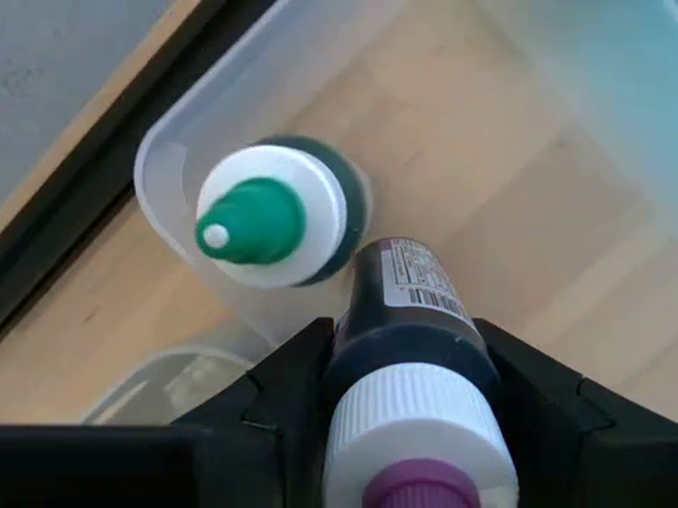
### Say which is nearer to the lens: the point at [72, 402] or the white cap at [420, 415]. Reply in plain English.
The white cap at [420, 415] sits closer.

### What's the camera's distance to the point at [554, 416]? Reply in plain English.
Depth: 0.063 m.

### How far away from the viewer does the point at [369, 360] sit? Reply in plain English.
The point at [369, 360] sits about 0.075 m away.

### Can you tell how far the point at [130, 199] is from the camera? Reply in plain English.
About 0.185 m from the camera.

### i need the depth for the point at [651, 277]
Reply in plain English.
The point at [651, 277] sits about 0.171 m away.

### From where this photo was taken, how far away is the point at [184, 460]? Reply in plain English.
The depth is 0.036 m.

### What is the depth value of the point at [62, 370]? Reply in plain English.
0.201 m or so.

